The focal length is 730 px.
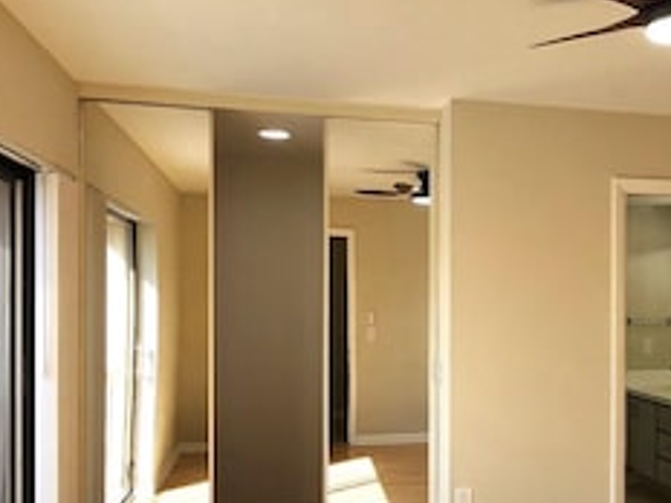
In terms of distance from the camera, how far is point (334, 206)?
19.0ft

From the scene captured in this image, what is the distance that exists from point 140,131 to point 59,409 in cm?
147

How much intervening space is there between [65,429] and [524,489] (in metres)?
2.06

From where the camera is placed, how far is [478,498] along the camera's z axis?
3.28m

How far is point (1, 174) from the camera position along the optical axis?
295 cm

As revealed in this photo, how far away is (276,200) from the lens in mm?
4654

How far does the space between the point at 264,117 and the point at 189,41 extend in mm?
806

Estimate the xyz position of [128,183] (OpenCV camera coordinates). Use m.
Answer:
(-1.00, -0.32, 3.97)

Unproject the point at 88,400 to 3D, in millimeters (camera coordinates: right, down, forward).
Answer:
(-1075, 691, 3412)

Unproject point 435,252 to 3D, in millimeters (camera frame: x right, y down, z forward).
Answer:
(528, 20, 3639)

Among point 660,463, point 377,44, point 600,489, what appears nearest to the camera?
point 377,44

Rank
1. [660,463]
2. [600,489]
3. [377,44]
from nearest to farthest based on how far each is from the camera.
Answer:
1. [377,44]
2. [600,489]
3. [660,463]

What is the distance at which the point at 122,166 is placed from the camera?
12.7 ft

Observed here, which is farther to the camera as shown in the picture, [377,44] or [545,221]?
[545,221]

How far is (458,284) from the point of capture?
3.36 metres

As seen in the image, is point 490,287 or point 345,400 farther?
point 345,400

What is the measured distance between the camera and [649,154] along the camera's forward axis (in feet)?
11.6

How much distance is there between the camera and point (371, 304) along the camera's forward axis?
5.45m

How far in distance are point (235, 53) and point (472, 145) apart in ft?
3.73

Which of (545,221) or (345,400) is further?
(345,400)

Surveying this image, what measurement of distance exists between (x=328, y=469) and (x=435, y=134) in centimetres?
172

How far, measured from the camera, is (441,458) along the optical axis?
342cm

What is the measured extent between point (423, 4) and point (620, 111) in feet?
5.07
